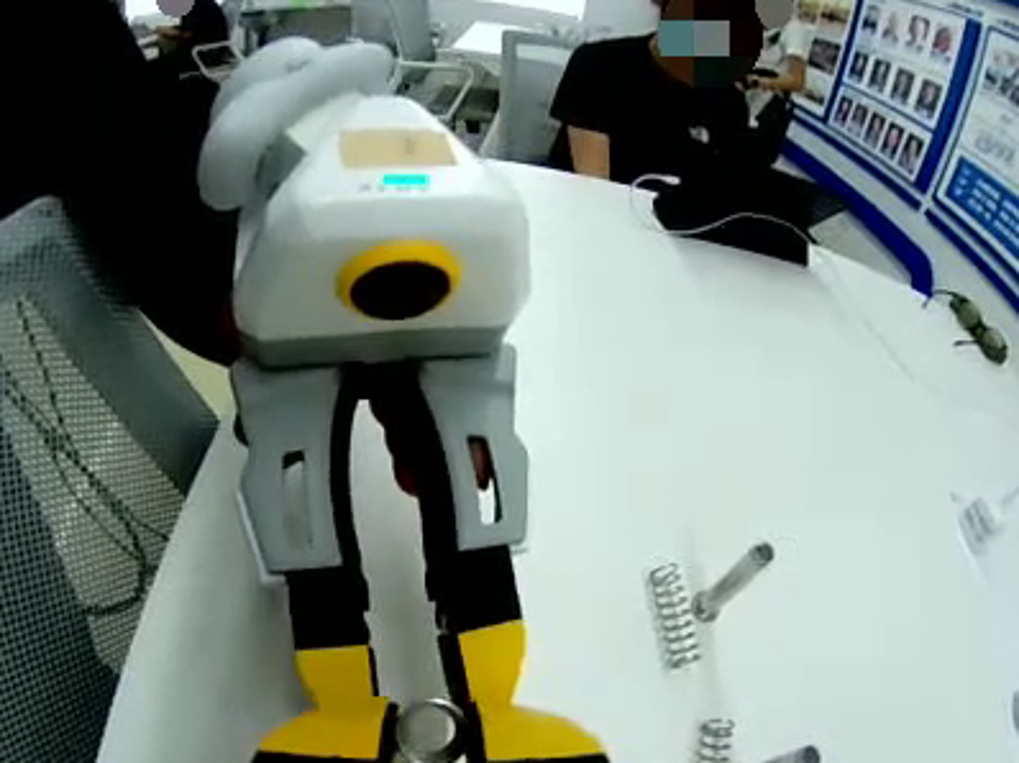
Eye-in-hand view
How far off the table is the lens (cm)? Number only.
22.4
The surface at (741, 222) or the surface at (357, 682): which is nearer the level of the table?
surface at (741, 222)
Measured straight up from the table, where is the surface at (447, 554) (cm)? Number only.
9.3
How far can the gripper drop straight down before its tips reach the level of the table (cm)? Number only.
8.9
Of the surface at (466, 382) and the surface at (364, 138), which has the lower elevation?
surface at (466, 382)
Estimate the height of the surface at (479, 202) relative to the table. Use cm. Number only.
18.0
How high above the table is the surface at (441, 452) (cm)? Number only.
10.5
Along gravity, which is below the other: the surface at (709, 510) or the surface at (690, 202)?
surface at (709, 510)
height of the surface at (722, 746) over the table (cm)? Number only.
0.0
